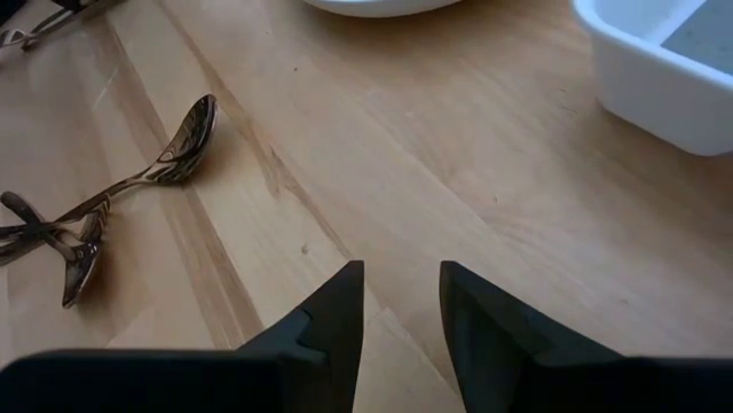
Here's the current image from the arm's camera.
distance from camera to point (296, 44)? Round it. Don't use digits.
twenty-one centimetres
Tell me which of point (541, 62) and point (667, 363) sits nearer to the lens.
point (667, 363)
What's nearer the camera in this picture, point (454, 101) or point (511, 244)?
point (511, 244)
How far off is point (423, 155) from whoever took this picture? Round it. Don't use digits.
sixteen centimetres
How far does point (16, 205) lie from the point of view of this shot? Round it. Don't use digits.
twenty-six centimetres
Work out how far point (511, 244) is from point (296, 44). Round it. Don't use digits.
sixteen centimetres
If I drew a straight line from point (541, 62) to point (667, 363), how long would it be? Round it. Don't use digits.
fourteen centimetres
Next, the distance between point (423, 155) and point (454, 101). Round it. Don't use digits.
three centimetres
